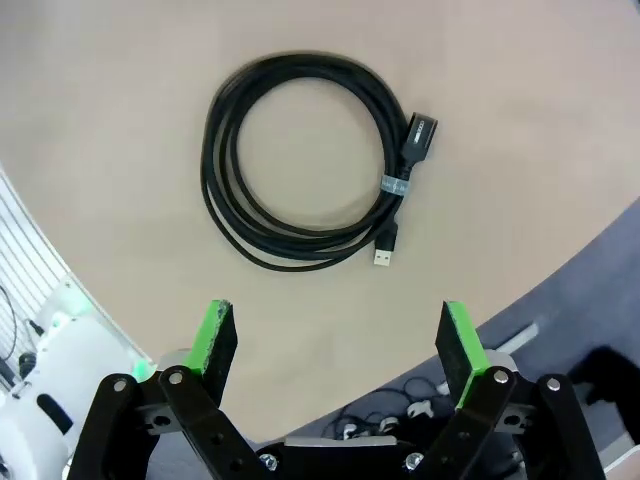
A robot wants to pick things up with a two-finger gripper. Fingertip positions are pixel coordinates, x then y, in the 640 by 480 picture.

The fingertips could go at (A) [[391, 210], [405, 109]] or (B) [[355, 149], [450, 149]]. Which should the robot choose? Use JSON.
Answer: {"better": "B", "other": "too_narrow"}

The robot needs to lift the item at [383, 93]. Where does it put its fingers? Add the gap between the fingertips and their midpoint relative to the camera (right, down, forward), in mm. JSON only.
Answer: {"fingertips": [[306, 288], [309, 200]], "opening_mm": 72, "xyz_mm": [-11, -1, 273]}

